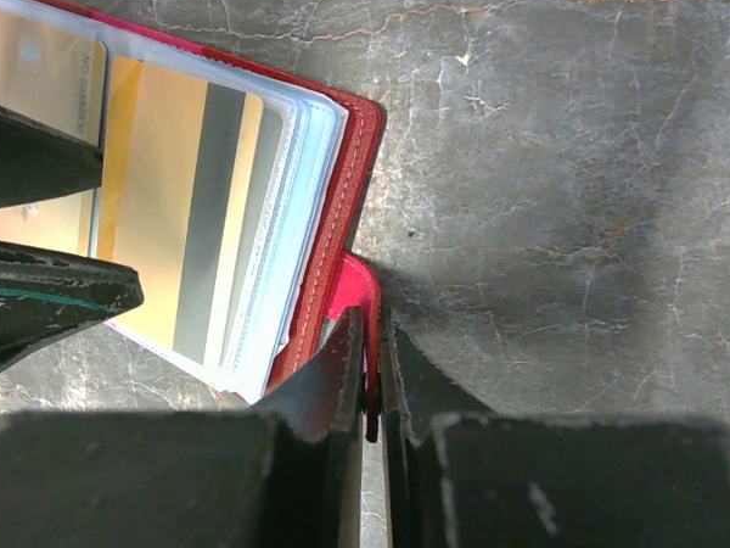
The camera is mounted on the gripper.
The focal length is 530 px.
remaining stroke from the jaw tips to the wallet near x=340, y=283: 0.9 cm
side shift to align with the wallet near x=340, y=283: 0.9 cm to the left
